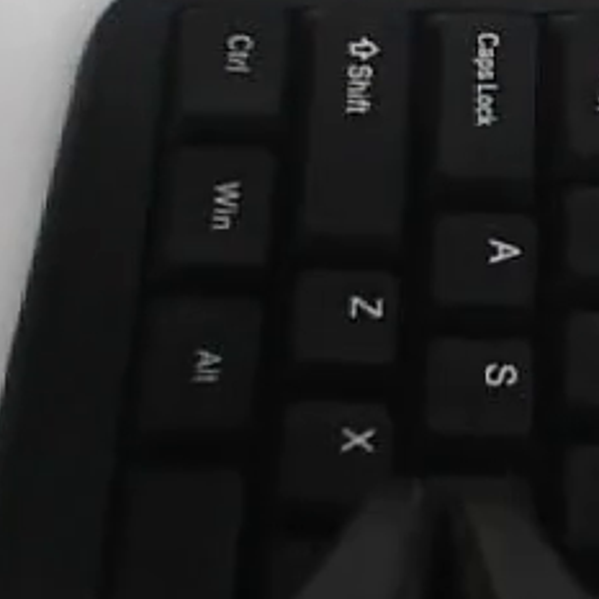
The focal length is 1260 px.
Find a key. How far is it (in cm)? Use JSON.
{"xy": [353, 214], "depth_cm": 18.0}
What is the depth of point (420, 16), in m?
0.195
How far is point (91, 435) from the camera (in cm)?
17.4
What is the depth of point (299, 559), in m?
0.164
